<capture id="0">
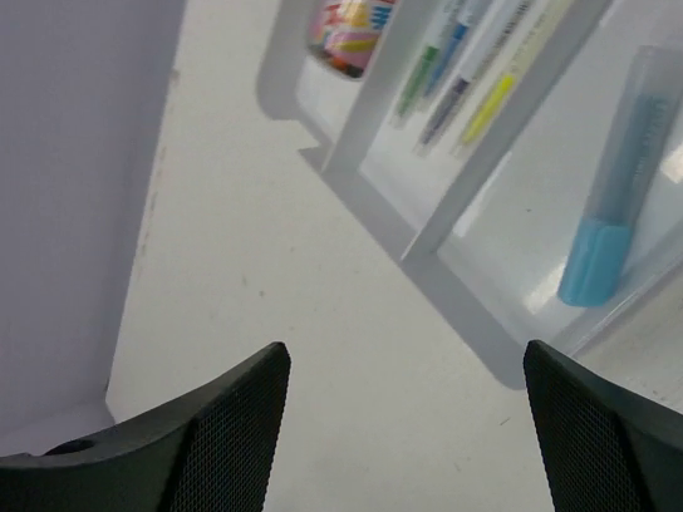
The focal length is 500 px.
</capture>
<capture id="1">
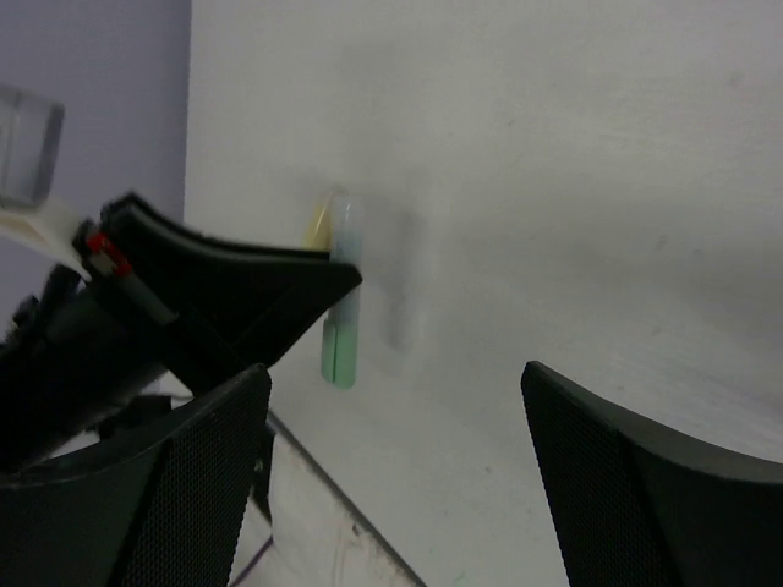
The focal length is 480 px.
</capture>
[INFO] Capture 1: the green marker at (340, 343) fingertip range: 152 mm
